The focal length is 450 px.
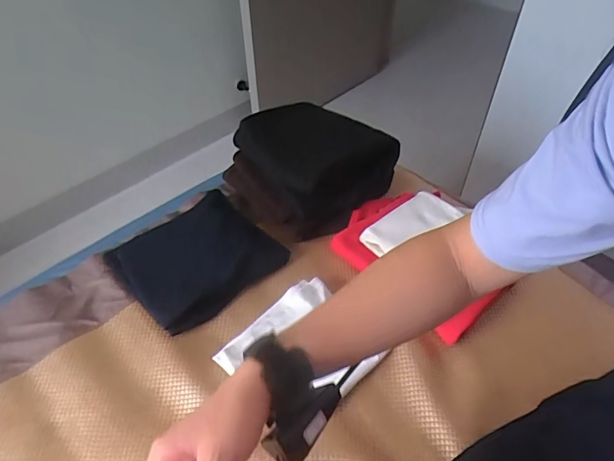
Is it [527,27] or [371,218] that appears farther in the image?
[527,27]

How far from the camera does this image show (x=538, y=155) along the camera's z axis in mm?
304

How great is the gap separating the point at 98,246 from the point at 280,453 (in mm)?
643

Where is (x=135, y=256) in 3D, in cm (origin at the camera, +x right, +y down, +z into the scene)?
(-29.2, 4.4, 76.1)

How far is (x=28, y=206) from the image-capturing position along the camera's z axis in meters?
1.48

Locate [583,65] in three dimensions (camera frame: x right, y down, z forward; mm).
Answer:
(872, -520, 1415)

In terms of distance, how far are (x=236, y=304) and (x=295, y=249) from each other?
0.15 meters

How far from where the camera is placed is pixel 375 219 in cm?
79.5

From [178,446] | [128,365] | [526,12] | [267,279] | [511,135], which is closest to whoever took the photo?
[178,446]

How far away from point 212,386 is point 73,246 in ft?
4.38

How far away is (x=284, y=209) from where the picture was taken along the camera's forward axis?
2.552ft

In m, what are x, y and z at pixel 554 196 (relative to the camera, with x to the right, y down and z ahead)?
(0.157, -0.022, 0.285)

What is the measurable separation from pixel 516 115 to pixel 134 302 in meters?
1.28

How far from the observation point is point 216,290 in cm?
73.1

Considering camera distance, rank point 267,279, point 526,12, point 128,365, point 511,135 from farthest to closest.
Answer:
point 511,135, point 526,12, point 267,279, point 128,365

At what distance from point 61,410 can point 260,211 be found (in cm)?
42.7

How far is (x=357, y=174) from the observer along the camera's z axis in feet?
2.65

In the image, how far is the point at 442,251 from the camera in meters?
0.37

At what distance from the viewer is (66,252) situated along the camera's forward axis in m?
1.73

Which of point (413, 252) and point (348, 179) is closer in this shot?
point (413, 252)

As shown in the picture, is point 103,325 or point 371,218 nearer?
point 103,325

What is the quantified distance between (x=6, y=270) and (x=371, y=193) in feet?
4.67

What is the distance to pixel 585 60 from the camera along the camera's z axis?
1405mm
